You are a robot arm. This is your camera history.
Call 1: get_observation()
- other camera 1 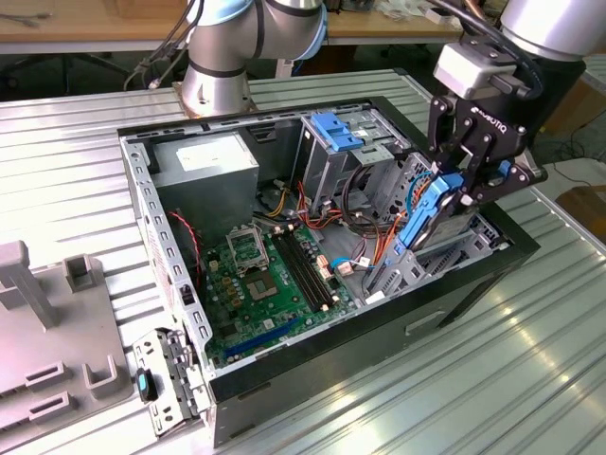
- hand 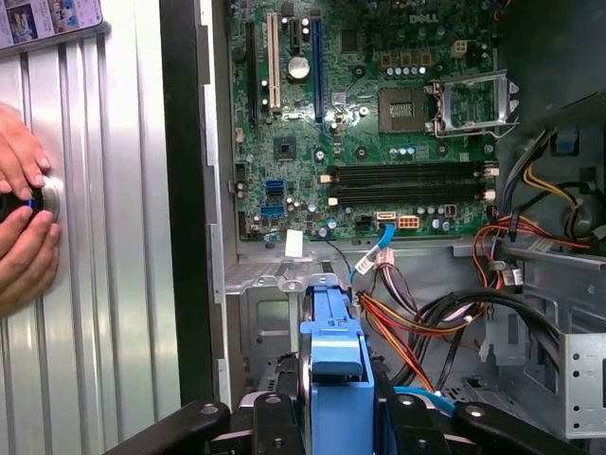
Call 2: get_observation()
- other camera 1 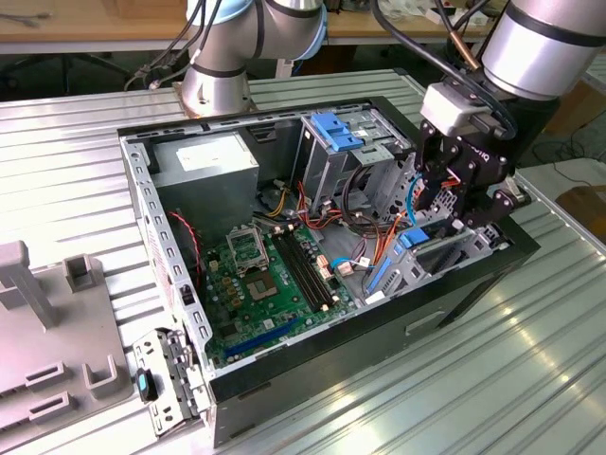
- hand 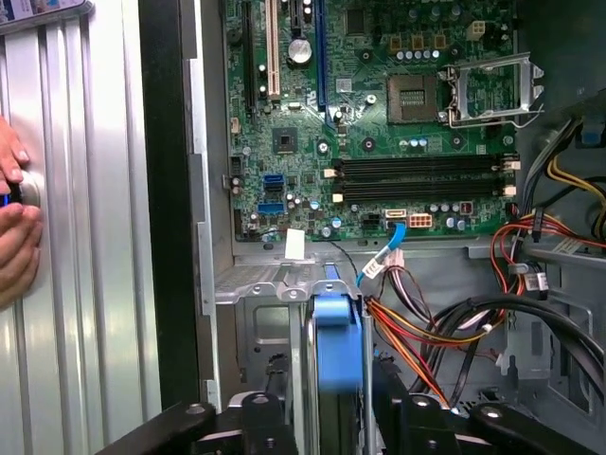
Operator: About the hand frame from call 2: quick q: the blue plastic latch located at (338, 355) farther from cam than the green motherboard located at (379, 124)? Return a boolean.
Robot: False
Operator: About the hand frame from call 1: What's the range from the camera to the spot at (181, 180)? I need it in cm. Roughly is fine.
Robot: Roughly 20 cm from the viewpoint.
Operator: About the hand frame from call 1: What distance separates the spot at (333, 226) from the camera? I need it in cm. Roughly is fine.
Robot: 35 cm.
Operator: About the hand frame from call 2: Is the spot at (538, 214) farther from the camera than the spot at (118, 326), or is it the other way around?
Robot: The spot at (118, 326) is deeper.
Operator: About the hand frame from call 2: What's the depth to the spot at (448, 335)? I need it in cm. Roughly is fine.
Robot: 28 cm or so.
